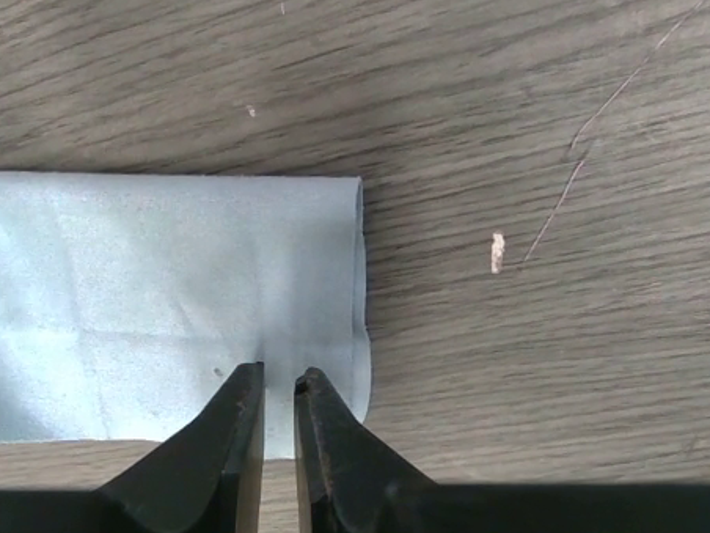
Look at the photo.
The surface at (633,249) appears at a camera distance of 13 centimeters.
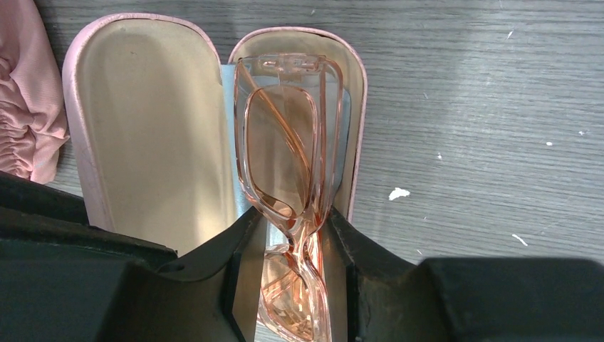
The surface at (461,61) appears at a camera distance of 13 centimeters.
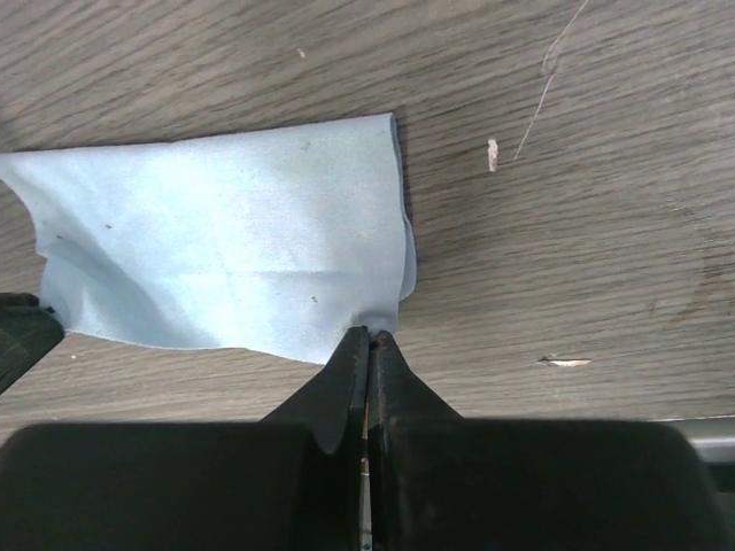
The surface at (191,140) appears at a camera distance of 14 centimeters.
